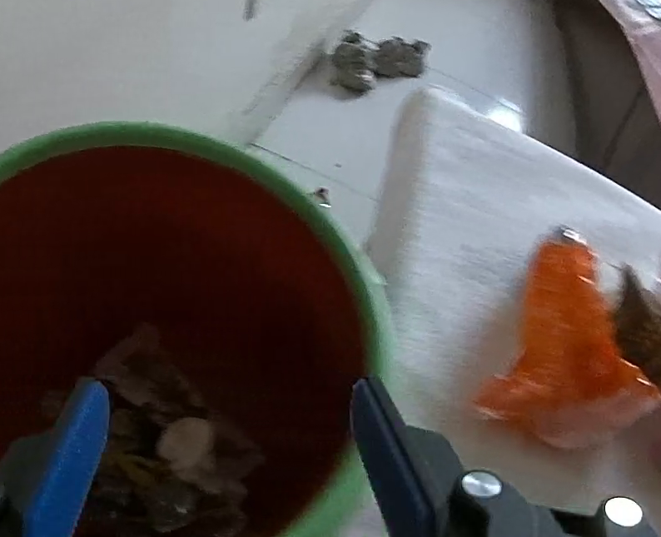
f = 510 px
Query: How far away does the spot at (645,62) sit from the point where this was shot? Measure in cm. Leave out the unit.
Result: 89.2
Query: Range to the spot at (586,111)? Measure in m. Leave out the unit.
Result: 1.260
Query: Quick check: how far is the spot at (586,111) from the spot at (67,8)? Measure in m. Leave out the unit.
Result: 1.335
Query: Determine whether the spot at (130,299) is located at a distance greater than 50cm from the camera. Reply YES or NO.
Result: NO.
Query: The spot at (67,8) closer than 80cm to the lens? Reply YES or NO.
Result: YES.
